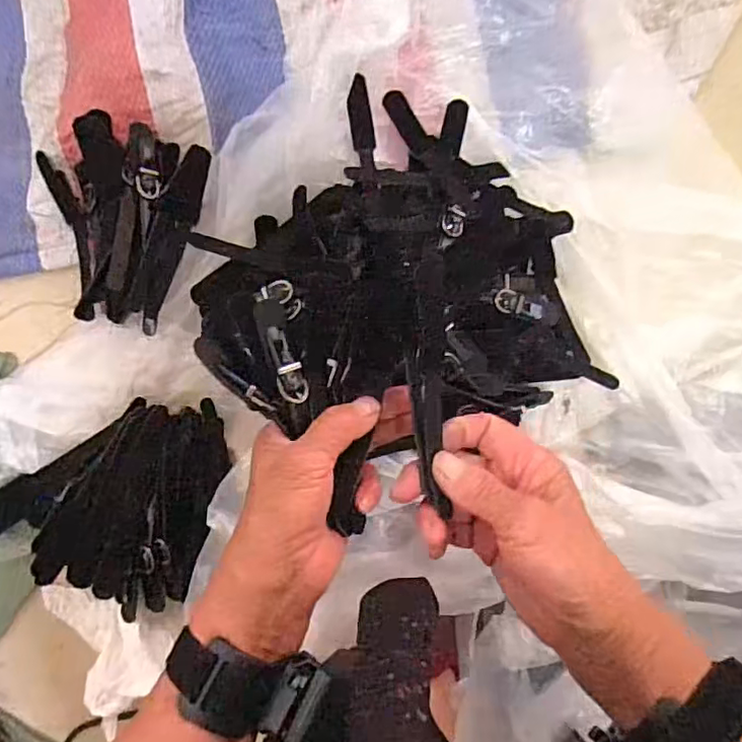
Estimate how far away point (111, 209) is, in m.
0.413
